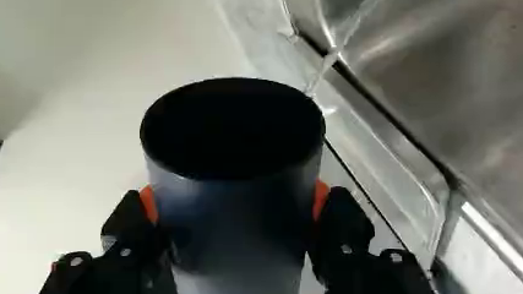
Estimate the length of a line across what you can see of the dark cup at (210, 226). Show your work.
True size ≈ 5.9 cm
Endpoints: (159, 219), (305, 240)
Apparent size = √((305 − 159)² + (240 − 219)²) = 148 px
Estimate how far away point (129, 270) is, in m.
0.115
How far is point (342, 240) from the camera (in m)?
0.122
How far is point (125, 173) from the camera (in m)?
0.631
